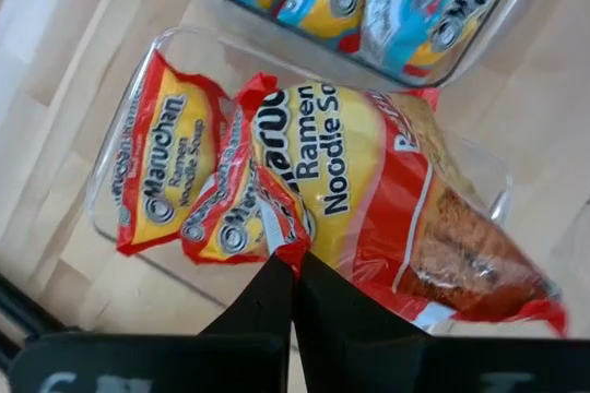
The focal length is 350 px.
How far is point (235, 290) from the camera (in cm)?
32.9
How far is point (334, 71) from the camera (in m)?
0.31
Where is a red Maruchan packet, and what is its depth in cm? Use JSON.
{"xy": [176, 120], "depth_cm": 24.7}
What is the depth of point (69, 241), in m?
0.37
